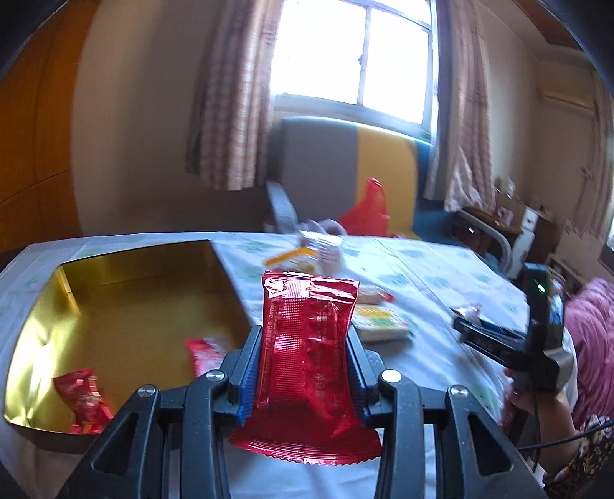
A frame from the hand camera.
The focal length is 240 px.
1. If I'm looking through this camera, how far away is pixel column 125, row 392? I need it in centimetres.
15.4 centimetres
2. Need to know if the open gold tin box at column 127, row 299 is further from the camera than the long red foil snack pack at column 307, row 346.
yep
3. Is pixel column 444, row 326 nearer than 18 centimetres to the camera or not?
nope
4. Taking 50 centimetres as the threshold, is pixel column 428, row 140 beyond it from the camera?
yep
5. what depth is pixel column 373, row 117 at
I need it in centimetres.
122.2 centimetres
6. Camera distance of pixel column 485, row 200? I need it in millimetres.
1247 millimetres
